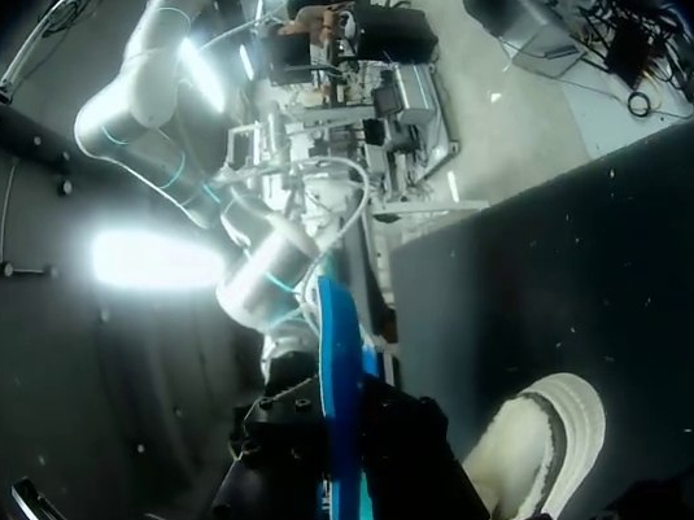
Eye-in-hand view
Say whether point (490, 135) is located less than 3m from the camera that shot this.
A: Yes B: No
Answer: A
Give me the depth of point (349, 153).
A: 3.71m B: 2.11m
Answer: A
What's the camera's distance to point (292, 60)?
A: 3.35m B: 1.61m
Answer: B
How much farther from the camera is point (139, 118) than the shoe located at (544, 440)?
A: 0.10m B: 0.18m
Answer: B
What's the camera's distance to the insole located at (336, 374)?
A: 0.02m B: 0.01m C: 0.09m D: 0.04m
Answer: C
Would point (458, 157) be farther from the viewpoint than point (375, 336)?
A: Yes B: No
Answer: A
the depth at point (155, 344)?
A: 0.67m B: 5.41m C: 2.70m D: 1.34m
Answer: C
